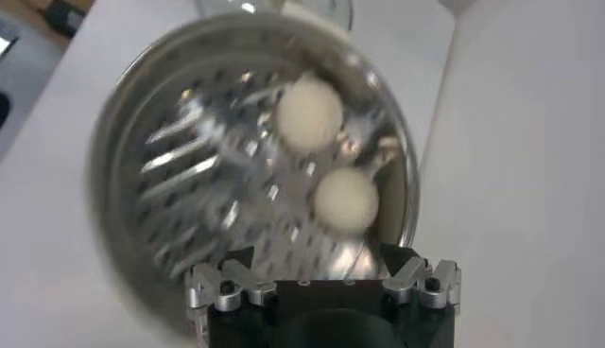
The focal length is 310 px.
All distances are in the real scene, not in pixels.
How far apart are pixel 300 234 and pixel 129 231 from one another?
170mm

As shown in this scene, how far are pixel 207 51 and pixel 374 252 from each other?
281 mm

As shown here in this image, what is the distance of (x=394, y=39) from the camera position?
623mm

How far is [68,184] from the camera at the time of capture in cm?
39.4

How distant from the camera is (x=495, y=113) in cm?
53.0

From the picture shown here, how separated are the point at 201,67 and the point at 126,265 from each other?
0.670 ft

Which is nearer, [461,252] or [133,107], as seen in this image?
[133,107]

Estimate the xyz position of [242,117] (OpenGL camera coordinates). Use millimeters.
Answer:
(-68, 67, -339)

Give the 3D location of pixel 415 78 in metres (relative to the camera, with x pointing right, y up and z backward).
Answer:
(0.226, 0.206, -0.635)

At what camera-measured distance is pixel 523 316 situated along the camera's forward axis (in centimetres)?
38.3

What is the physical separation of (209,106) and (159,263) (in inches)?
6.45

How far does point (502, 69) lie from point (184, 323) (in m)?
0.628

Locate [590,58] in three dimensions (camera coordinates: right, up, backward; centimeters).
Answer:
(39.8, 16.9, -43.1)

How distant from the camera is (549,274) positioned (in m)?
0.376

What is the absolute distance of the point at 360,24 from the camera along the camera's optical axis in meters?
0.595

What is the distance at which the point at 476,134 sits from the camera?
0.549m

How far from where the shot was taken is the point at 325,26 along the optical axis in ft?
1.055

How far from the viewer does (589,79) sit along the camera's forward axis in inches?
16.58

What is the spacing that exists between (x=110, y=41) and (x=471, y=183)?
59.4 cm

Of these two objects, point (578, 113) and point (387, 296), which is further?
point (578, 113)

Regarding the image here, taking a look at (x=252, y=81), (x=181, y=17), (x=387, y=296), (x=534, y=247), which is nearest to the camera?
(x=387, y=296)

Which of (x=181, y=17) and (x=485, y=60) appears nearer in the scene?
(x=181, y=17)

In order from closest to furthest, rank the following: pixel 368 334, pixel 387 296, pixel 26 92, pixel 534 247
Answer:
pixel 368 334 → pixel 387 296 → pixel 534 247 → pixel 26 92
